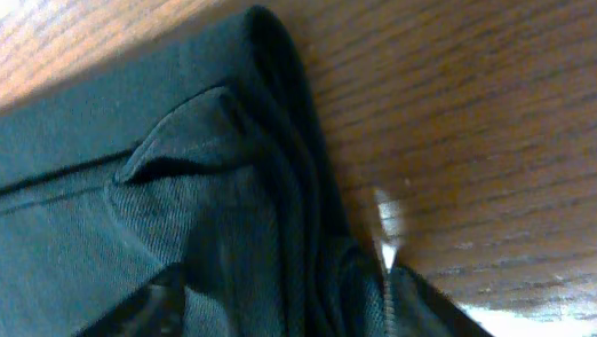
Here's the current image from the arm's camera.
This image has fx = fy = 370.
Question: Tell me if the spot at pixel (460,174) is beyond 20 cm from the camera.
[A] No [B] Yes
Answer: A

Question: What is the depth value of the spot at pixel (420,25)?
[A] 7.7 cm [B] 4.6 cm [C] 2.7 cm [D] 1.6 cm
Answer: A

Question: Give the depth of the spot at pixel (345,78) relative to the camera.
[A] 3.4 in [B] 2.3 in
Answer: A

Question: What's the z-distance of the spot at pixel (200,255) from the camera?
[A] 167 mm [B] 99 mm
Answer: B

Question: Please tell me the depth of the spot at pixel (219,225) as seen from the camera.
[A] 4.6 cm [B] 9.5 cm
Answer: B

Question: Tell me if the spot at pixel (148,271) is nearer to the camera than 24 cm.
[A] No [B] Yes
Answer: B

